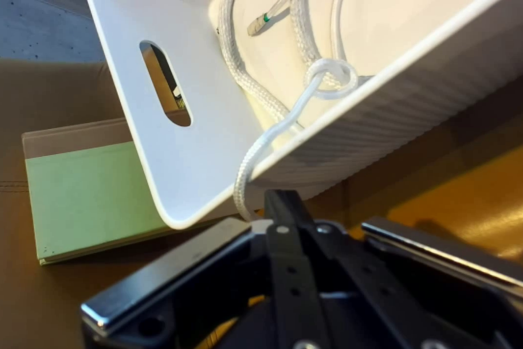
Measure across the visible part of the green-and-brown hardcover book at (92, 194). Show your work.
Real size ≈ 13.9 cm
Opposite edges: (75, 124), (106, 250)
Size in pixels = √((106 − 75)² + (250 − 124)²) = 130 px
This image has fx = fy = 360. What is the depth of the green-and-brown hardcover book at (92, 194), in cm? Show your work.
Depth = focal length × real size / size in pixels = 360 × 13.9 / 130 = 38.5 cm
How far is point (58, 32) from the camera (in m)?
0.671
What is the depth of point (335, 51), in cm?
31.6
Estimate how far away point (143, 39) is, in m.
0.330
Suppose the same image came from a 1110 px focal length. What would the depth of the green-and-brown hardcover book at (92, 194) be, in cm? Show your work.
Depth = focal length × real size / size in pixels = 1110 × 13.9 / 130 = 118.7 cm
